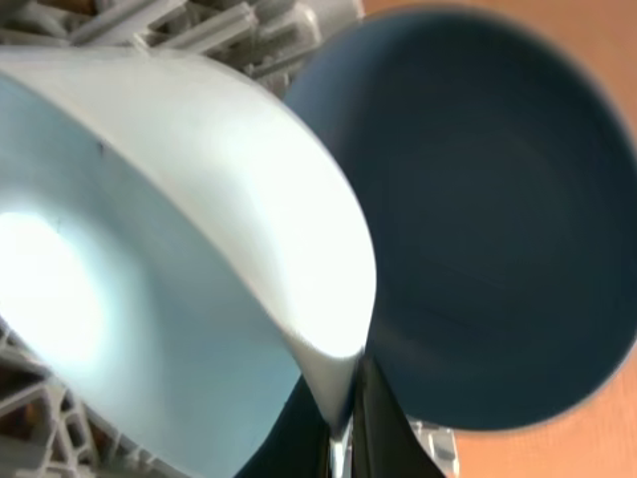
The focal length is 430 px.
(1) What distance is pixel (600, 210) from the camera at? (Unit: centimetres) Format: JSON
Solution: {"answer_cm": 16.3}
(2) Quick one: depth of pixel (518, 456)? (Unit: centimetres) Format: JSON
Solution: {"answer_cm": 51.6}
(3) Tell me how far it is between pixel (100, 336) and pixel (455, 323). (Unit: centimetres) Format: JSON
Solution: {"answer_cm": 16.9}
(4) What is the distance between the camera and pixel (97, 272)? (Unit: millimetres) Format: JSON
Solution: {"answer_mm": 143}
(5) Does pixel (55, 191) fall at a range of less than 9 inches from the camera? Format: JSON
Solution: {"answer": true}
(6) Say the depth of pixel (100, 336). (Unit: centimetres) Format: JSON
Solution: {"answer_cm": 14.7}
